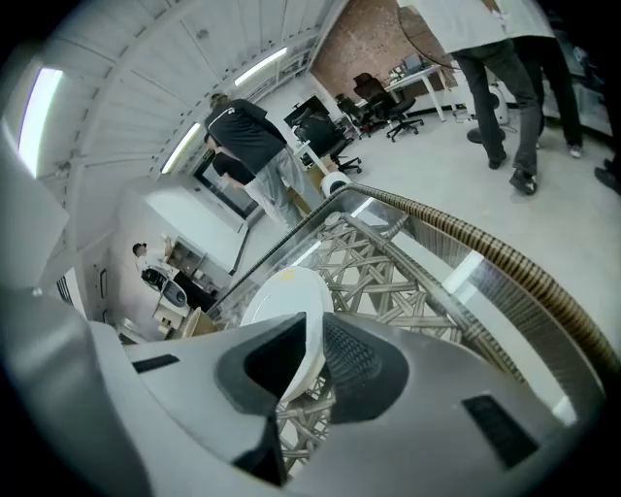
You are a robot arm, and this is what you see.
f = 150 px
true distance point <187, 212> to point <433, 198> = 418.7 centimeters
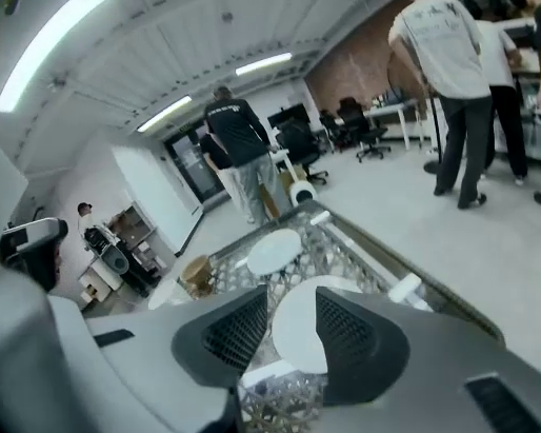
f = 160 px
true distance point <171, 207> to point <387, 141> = 510.2 centimeters
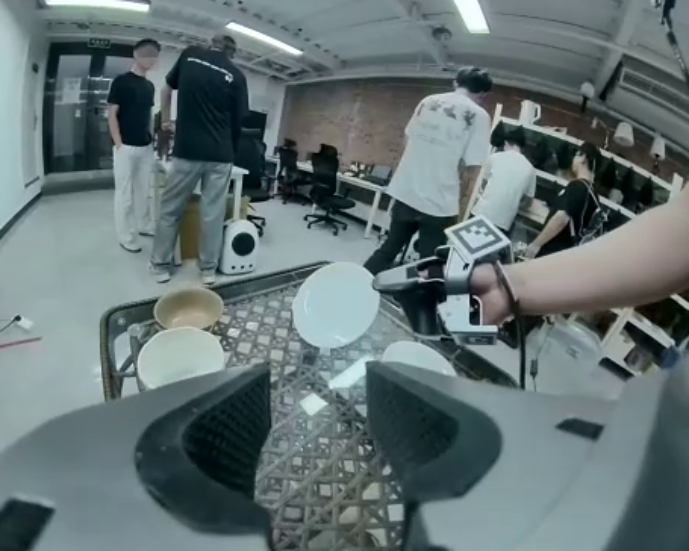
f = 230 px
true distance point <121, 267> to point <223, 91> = 150.4 centimeters
